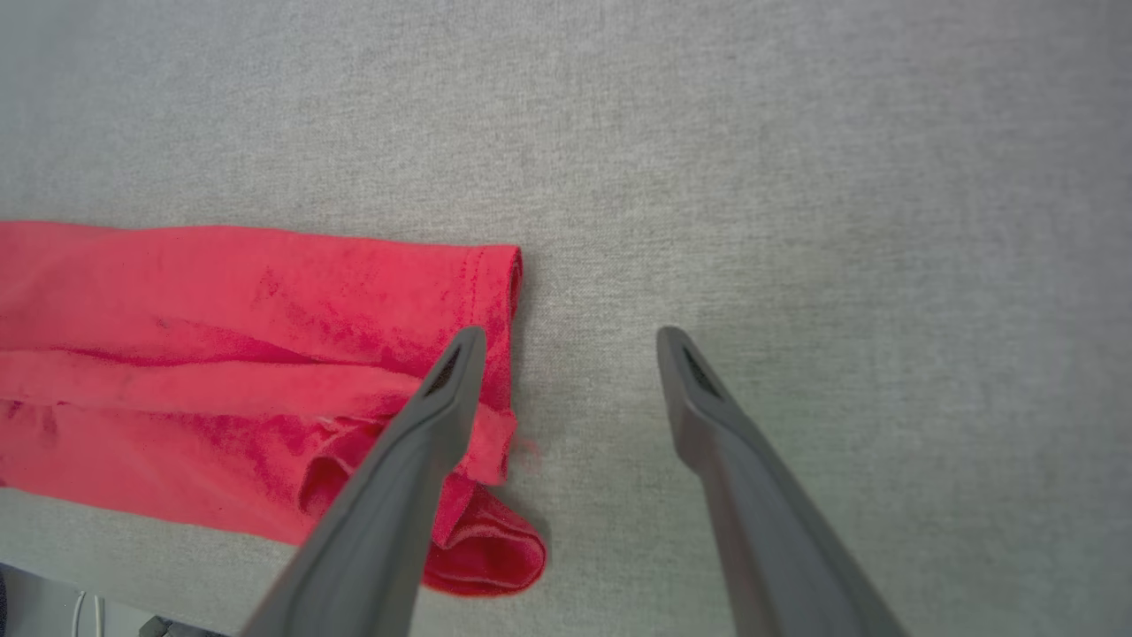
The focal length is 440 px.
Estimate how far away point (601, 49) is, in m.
0.166
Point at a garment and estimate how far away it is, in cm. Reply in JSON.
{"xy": [222, 350], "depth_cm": 18.1}
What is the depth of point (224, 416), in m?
0.177
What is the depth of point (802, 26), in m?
0.150
